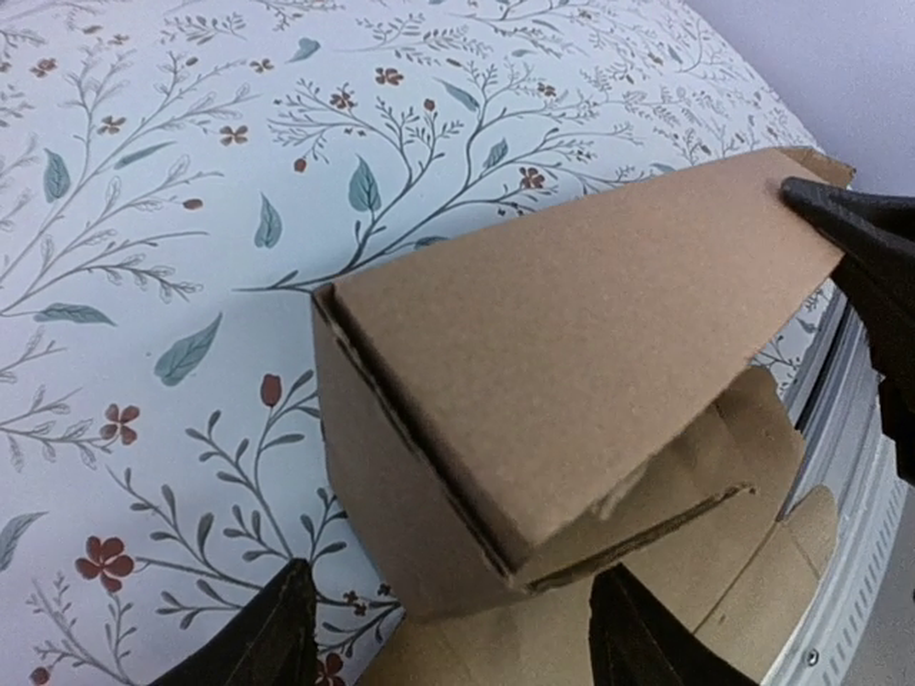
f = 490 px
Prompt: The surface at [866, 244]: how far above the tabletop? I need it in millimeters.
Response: 124mm

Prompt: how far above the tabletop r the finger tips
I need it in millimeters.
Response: 62mm

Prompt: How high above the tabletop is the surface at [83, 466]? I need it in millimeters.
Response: 0mm

